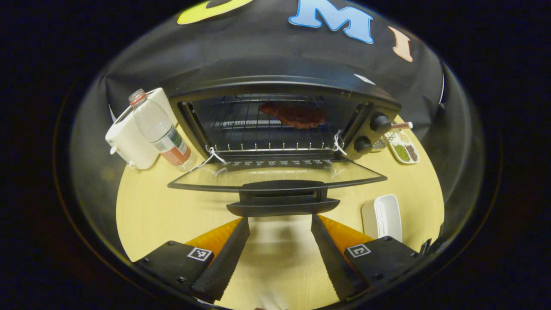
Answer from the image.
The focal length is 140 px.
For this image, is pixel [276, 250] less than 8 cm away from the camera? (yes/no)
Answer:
no
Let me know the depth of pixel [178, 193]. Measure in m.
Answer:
Roughly 0.22 m.
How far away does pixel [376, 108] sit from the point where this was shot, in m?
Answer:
Looks like 0.13 m.
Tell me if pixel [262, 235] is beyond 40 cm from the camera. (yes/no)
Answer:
no
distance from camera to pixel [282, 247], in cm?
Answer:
Maybe 17 cm.
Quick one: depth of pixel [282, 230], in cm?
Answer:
Pixel [282, 230] sits about 19 cm away.
